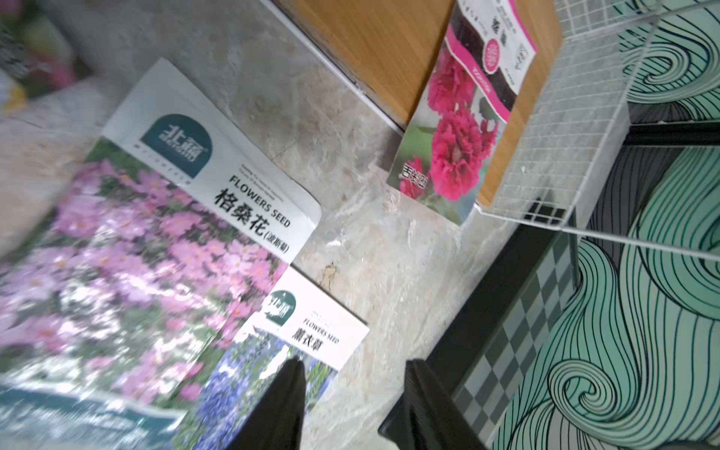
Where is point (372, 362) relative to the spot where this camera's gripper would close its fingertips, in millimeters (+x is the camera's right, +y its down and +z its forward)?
(17, 75, 157)

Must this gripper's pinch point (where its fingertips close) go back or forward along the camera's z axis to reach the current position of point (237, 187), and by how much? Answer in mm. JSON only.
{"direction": "forward", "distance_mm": 50}

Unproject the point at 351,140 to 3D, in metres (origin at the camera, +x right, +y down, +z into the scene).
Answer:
(-0.003, -0.059, 0.182)

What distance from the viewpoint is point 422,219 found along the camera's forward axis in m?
0.24

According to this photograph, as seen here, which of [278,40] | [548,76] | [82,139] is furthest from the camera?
[548,76]

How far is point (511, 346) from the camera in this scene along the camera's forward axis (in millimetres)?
330

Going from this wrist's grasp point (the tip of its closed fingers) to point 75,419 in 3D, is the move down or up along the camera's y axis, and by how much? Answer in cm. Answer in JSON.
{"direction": "down", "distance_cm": 4.1}

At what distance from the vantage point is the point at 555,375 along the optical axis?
54.5cm

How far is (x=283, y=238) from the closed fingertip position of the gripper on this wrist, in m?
0.10

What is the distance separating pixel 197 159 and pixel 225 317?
0.09 m

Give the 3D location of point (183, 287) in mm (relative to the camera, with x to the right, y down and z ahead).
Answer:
(-96, 31, 141)

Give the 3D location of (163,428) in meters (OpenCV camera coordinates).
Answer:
(-0.118, 0.114, 0.154)

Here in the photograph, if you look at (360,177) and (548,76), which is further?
(548,76)

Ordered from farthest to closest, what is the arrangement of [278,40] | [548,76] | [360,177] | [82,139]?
[548,76] → [360,177] → [278,40] → [82,139]

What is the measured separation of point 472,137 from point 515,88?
77mm

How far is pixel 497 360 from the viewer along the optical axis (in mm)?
317

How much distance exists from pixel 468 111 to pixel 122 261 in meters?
0.26

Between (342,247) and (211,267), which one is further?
(342,247)

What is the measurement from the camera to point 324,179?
0.584ft

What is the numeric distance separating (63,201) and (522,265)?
397 millimetres

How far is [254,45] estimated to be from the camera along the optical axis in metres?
0.14

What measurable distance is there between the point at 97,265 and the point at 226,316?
6.7cm

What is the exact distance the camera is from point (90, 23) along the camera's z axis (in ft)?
0.34

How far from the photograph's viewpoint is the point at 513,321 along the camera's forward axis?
31.4 centimetres

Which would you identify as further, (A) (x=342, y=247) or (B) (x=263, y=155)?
(A) (x=342, y=247)

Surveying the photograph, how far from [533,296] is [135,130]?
416mm

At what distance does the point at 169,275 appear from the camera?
136 millimetres
